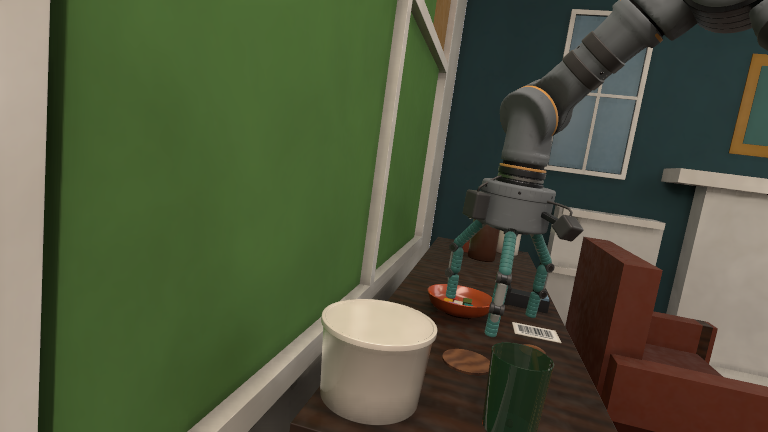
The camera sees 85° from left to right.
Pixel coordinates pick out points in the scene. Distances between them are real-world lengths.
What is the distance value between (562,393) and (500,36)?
3.28 m

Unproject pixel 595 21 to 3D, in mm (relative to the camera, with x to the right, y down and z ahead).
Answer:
(1638, -1506, 3272)

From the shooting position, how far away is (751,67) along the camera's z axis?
306.5cm

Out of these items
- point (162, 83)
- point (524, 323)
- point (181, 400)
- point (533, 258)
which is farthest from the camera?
point (533, 258)

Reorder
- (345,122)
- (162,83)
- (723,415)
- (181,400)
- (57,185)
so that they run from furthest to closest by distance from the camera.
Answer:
(723,415)
(345,122)
(181,400)
(162,83)
(57,185)

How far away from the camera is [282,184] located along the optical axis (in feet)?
2.44

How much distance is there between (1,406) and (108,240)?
15.6cm

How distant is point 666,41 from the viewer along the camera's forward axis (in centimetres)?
318.4

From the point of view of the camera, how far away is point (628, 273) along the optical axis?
1.57 meters

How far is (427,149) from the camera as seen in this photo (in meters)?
2.39

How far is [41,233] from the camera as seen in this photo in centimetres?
31.3

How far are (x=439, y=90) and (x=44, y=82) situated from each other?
2.20m

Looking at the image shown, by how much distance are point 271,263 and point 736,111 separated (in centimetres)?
376.8

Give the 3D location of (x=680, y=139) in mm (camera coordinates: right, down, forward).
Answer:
(2262, -584, 3225)

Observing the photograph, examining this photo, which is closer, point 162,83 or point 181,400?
point 162,83

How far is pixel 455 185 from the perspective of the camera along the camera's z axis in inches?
144.22

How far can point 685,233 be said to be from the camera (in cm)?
324.5

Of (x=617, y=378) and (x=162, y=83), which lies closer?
(x=162, y=83)

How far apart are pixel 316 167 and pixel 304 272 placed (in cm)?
22.6

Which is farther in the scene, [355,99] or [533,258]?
[533,258]

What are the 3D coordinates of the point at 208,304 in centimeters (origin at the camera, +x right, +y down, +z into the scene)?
(-24.5, 12.3, 59.0)

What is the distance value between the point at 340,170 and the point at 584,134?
9.672ft

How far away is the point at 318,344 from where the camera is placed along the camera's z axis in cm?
96.9
